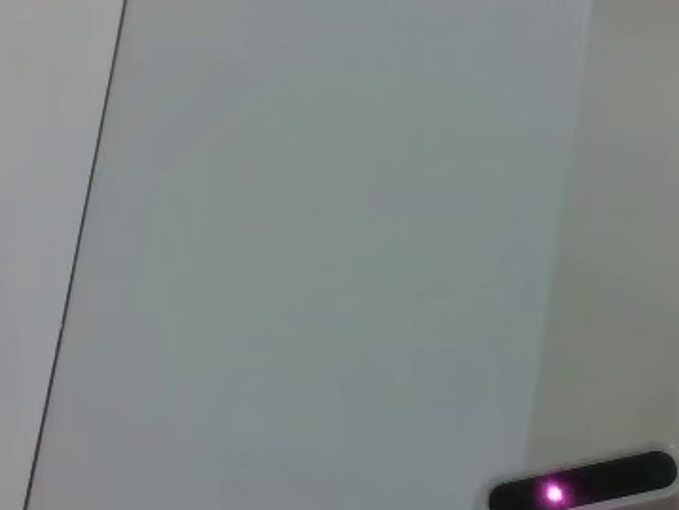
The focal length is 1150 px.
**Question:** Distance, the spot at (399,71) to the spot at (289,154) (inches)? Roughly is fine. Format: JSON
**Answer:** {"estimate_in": 5}

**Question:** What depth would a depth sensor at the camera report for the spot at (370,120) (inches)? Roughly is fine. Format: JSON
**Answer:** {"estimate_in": 40}

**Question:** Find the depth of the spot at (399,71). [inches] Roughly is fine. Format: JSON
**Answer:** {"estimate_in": 40}

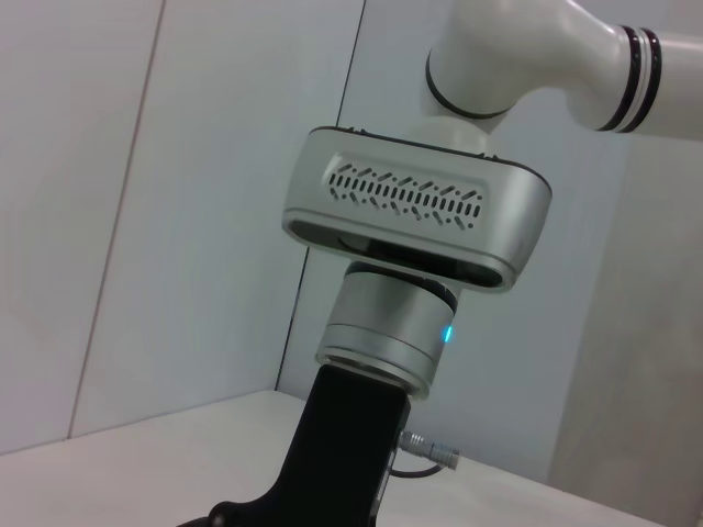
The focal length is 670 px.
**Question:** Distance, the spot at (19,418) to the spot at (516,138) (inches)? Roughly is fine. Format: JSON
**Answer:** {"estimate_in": 28}

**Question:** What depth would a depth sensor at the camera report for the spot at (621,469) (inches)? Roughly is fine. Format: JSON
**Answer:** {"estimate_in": 68}

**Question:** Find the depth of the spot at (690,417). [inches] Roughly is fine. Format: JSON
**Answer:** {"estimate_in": 67}

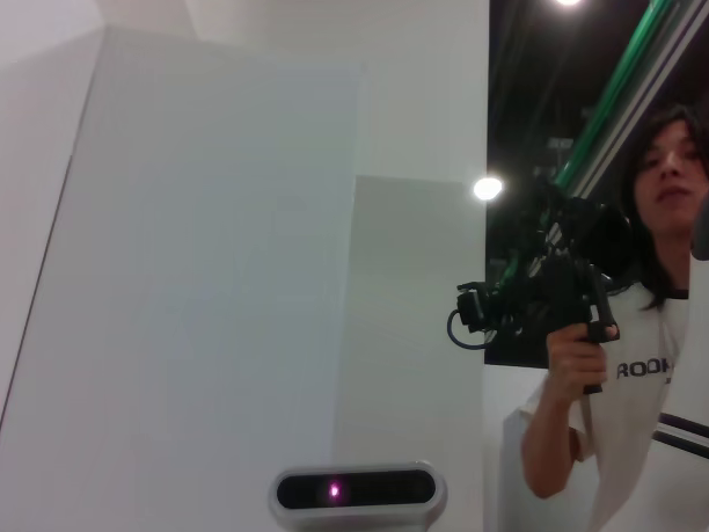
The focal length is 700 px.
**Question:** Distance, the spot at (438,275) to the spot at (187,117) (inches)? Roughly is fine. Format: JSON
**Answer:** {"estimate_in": 47}

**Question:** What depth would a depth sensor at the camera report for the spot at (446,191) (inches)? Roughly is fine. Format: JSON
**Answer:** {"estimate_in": 86}

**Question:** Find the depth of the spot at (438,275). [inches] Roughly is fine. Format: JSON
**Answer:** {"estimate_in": 82}

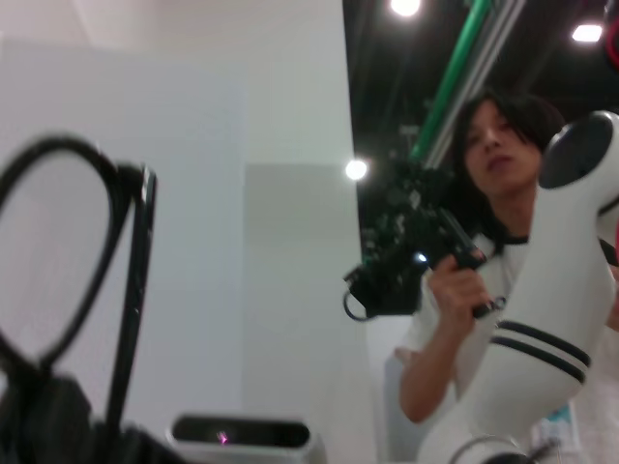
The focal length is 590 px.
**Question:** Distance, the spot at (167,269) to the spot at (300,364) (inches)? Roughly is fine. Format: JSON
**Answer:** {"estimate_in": 42}

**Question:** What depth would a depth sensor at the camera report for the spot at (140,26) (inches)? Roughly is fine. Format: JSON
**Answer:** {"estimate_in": 86}

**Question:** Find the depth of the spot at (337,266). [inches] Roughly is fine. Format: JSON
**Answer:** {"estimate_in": 81}

